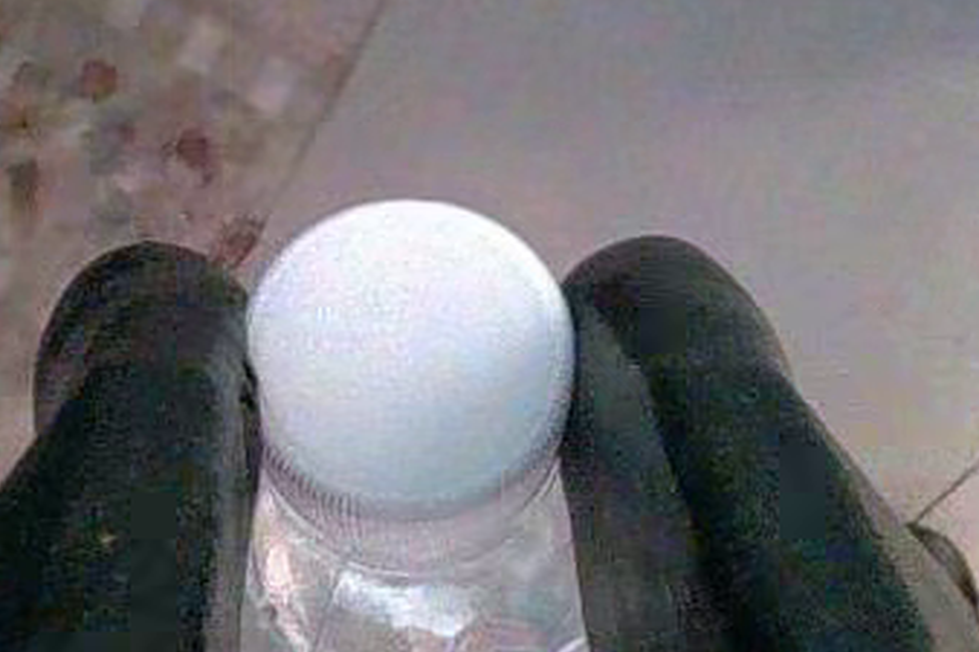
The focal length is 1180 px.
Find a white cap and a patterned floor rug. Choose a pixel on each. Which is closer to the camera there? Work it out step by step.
White cap: at (409, 410), depth ≈ 9.2 cm
Patterned floor rug: at (73, 1), depth ≈ 68.2 cm
Depths: 9.2 < 68.2
Closer to the camera: white cap
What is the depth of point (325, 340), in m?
0.095
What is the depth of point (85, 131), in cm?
68.8
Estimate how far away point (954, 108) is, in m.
0.568
